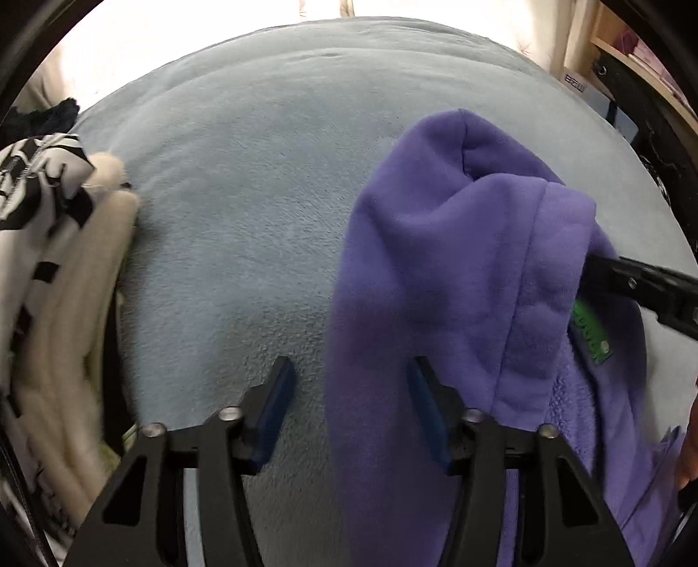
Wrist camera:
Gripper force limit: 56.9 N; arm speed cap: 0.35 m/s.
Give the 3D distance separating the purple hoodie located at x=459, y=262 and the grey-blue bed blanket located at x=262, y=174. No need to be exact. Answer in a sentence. That's roughly 14cm.
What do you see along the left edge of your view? Black-and-white patterned and cream fabrics
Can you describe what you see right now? A purple fleecy garment is held up by a black gripper over a grey-blue padded surface, with black-and-white and cream fabrics off to one side.
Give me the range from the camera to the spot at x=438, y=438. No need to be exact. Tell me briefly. About 7cm from the camera.
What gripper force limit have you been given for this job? 56.9 N
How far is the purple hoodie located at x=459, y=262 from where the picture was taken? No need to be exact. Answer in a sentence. I'd say 10cm.
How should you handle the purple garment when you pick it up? Grip a fold of the soft fabric firmly and lift it slowly so it doesn't slip or snag.
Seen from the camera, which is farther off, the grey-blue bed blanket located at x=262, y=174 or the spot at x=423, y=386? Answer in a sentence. That would be the grey-blue bed blanket located at x=262, y=174.
